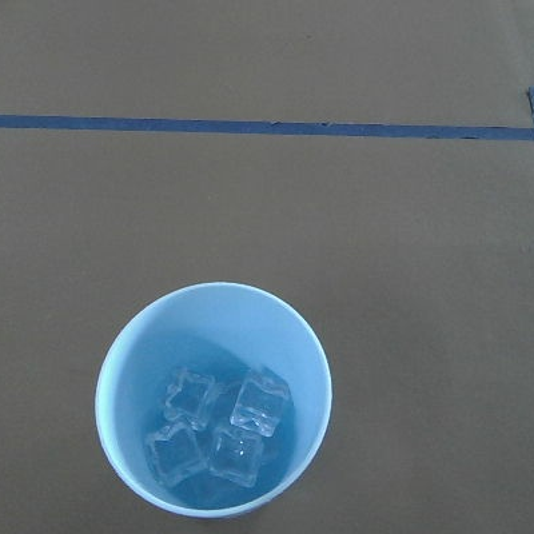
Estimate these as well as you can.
Operator: The ice seen at (x=263, y=394) — how wide is it in reality? Answer in cm. Digits only.
Robot: 2.0
